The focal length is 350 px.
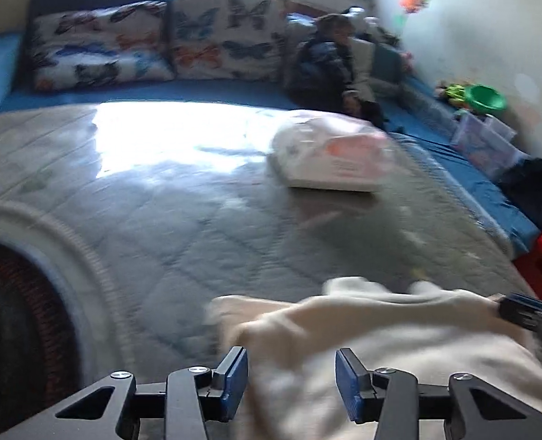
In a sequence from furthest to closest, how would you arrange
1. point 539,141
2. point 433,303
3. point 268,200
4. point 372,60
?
point 372,60 → point 539,141 → point 268,200 → point 433,303

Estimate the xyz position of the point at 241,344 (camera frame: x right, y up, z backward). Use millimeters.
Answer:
(-16, -66, -179)

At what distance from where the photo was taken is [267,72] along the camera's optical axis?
173.2cm

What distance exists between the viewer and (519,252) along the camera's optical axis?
1.292 metres

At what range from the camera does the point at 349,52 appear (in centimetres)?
175.8

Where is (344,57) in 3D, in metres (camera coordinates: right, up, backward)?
(0.372, 0.876, -1.713)

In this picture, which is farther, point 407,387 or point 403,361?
point 403,361

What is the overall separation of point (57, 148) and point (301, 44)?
1675 mm

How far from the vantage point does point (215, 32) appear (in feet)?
5.030

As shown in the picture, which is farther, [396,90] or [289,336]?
[396,90]

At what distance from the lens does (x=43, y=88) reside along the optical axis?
1100 mm

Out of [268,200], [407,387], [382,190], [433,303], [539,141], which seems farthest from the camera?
[539,141]

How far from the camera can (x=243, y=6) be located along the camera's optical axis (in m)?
1.526

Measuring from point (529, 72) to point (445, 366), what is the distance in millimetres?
2240

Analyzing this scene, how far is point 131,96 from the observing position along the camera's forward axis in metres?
1.227

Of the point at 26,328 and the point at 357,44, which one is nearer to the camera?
the point at 26,328

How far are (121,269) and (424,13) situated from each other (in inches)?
111.66

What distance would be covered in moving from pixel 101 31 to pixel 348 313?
1607 millimetres

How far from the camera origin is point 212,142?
0.397 metres

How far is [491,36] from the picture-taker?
175.8 cm

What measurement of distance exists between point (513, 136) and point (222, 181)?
191.8cm

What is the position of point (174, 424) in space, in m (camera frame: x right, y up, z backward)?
(-0.023, -0.045, -0.068)

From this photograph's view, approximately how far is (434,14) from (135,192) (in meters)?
2.712
